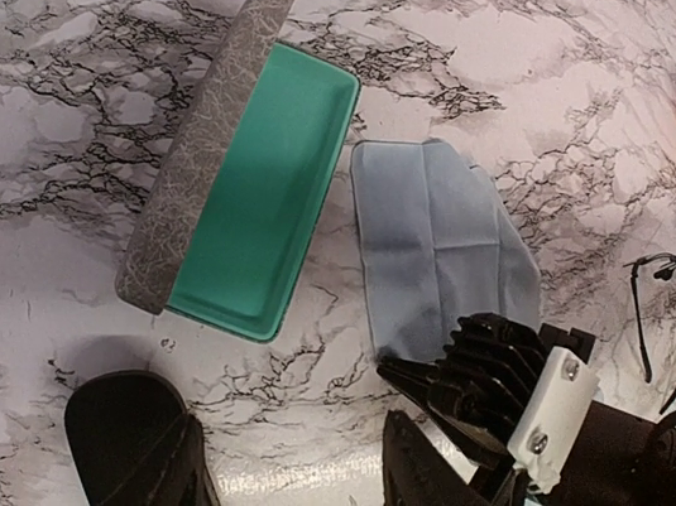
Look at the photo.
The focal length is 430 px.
Figure out whether the pale blue fabric cloth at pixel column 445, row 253 lies left or right of the hand.
right

How far forward must the end effector still travel before its fingertips come level with the pale blue fabric cloth?
6.1 inches

